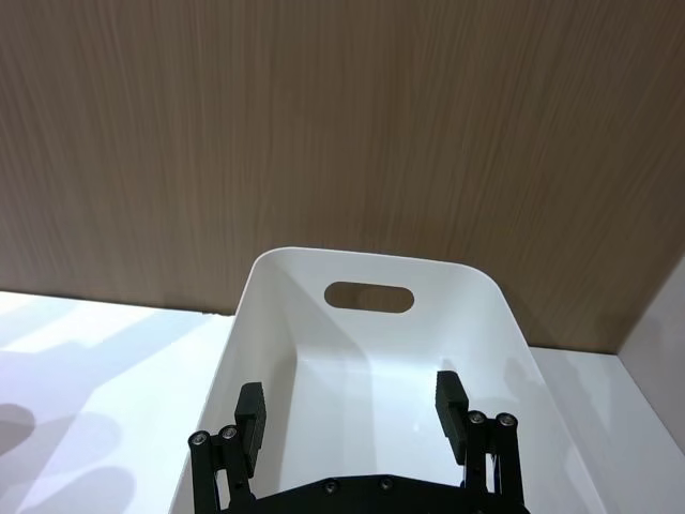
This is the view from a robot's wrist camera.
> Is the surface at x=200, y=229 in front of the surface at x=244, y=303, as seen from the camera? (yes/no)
no
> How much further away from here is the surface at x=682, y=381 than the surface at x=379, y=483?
26.1 centimeters
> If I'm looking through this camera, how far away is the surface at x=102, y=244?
40.3 centimeters
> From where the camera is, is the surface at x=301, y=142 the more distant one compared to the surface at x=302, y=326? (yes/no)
no
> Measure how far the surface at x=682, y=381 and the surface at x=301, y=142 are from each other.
39.1 centimeters
